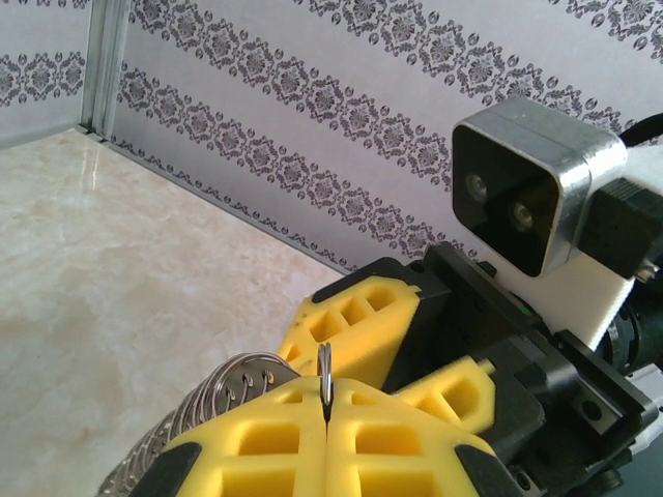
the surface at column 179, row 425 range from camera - 10.5cm.
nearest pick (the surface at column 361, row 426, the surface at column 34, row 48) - The surface at column 361, row 426.
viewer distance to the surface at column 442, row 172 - 62.3cm.
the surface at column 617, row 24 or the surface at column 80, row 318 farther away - The surface at column 617, row 24.
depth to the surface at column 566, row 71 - 52.3cm.
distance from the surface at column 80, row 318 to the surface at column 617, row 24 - 69.3cm.
